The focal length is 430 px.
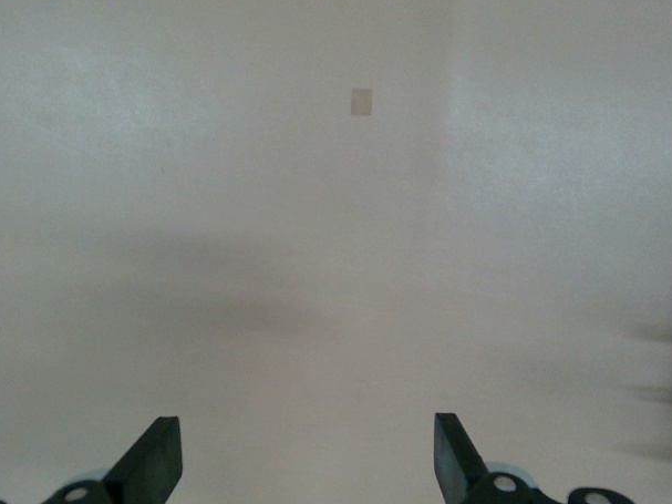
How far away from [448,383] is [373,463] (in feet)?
0.482

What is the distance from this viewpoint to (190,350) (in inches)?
21.72

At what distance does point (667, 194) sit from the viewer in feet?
1.585

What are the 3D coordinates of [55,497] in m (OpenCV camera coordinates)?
(-0.068, 0.060, 0.102)

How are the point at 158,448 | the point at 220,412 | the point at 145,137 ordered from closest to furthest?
the point at 158,448 → the point at 145,137 → the point at 220,412

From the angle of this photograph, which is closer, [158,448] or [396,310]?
[158,448]

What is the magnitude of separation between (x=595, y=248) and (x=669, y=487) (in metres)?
0.323

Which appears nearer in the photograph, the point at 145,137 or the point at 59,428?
the point at 145,137

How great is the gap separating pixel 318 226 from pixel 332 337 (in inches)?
5.49

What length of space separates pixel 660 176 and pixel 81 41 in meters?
0.688

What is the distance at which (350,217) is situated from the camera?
514mm

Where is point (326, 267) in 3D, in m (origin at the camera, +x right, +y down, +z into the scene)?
(-0.012, 0.019, 0.524)

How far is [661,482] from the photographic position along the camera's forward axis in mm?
529

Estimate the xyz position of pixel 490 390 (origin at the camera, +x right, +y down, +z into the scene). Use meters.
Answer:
(0.193, 0.173, 0.530)

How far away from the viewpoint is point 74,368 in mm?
567

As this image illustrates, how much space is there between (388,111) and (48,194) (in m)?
0.433

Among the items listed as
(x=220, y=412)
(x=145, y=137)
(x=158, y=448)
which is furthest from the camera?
(x=220, y=412)

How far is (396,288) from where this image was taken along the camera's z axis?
1.710 feet

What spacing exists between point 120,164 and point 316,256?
26.5cm

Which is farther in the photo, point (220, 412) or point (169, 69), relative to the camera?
point (220, 412)

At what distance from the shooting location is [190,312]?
545mm

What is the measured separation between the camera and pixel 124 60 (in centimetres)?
50.8

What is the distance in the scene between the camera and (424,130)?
494mm
